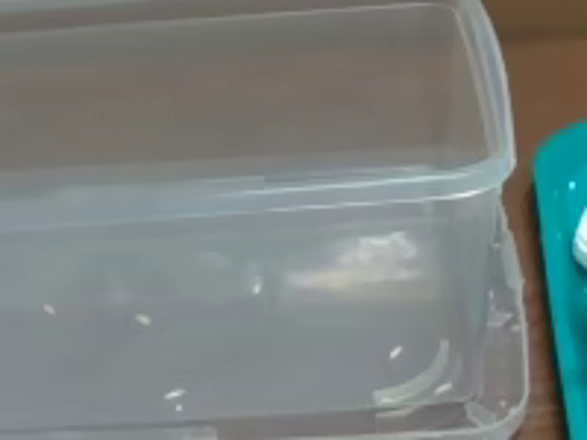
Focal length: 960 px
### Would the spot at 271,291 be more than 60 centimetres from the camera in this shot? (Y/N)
N.

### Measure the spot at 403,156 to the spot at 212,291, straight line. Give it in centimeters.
17.1

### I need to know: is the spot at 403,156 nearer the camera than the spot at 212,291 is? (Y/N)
N.

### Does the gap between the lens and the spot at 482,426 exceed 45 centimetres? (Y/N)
N.

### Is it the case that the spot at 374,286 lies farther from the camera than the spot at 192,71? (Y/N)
N.

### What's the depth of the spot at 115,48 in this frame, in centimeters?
42.9

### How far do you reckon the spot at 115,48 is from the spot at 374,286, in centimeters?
19.6

